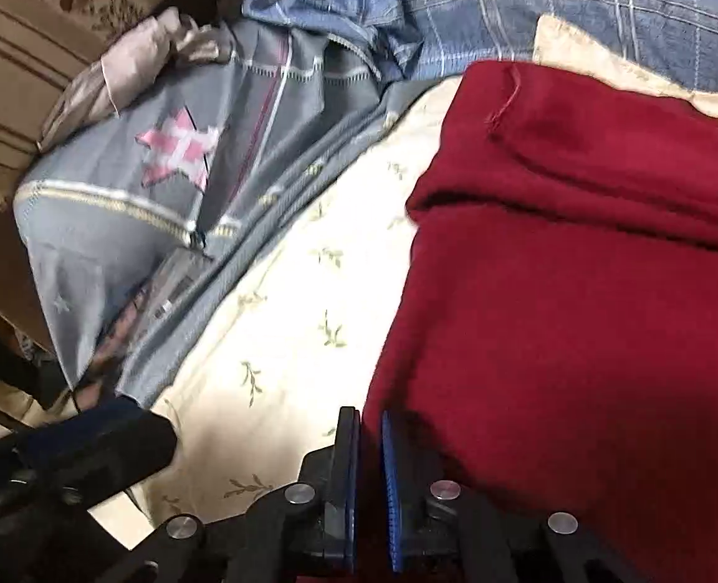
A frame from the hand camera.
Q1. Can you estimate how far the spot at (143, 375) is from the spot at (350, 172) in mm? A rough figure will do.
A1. approx 191 mm

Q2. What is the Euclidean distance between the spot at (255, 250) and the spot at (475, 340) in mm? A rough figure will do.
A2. I'd say 184 mm.

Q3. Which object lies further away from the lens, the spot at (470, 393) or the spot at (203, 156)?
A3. That's the spot at (203, 156).

